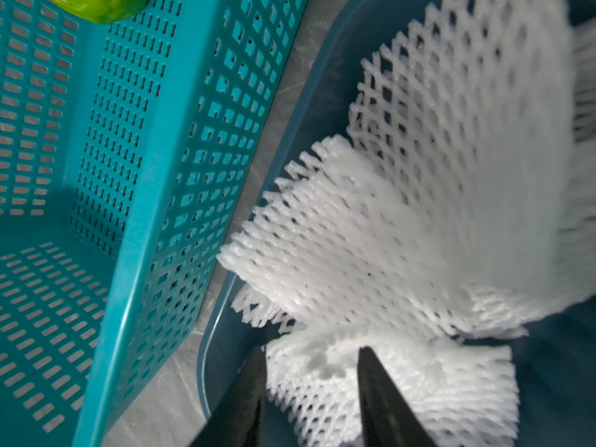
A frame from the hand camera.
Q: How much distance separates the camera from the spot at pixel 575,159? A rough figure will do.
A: The spot at pixel 575,159 sits about 7 centimeters away.
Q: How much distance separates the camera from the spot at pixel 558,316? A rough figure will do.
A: The spot at pixel 558,316 sits about 12 centimeters away.
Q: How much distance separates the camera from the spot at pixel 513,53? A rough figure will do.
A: The spot at pixel 513,53 sits about 8 centimeters away.
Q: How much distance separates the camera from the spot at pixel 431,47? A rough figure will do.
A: The spot at pixel 431,47 sits about 9 centimeters away.
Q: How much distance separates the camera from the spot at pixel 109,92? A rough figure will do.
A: The spot at pixel 109,92 sits about 24 centimeters away.
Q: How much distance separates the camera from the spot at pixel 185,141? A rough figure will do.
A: The spot at pixel 185,141 sits about 9 centimeters away.
